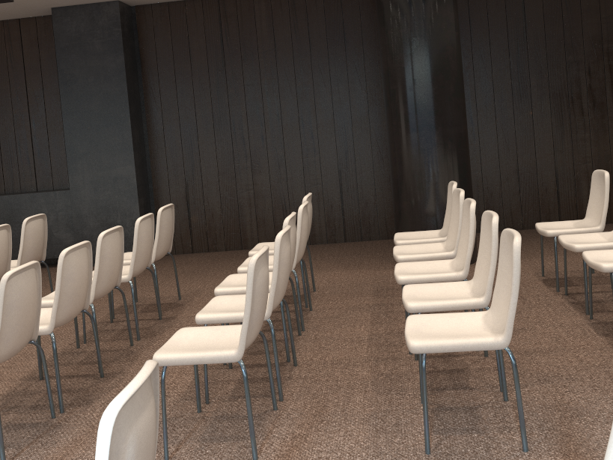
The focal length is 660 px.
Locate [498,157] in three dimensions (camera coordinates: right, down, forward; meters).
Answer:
(2.31, -0.87, 7.80)

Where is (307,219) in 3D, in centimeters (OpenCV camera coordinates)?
(1, -9, 494)

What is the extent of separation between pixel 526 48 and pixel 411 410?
551cm

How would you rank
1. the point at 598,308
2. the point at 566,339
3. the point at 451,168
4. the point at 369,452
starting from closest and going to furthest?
the point at 369,452
the point at 566,339
the point at 598,308
the point at 451,168

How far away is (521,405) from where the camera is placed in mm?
2898

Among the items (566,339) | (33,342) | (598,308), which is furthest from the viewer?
(598,308)

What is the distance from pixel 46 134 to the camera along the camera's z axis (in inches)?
327

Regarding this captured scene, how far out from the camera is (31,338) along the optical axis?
3.61 metres

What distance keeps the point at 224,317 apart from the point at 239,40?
5039 millimetres

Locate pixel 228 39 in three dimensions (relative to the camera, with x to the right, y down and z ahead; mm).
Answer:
(-961, -2340, 7869)

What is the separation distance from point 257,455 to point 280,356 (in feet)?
4.30

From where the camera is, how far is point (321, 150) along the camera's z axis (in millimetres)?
7977

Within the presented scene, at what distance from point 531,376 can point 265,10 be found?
18.4 ft

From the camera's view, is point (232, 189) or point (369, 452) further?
point (232, 189)

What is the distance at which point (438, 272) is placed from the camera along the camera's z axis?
4.26m

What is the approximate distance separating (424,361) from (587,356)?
146 cm

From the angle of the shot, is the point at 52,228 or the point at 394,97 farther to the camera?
the point at 52,228

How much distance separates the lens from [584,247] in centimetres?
457

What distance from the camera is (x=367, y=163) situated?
795cm

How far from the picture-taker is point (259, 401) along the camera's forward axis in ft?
12.1

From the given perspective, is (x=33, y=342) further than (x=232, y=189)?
No

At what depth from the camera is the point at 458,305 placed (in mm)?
3517

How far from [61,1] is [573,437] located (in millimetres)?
6865
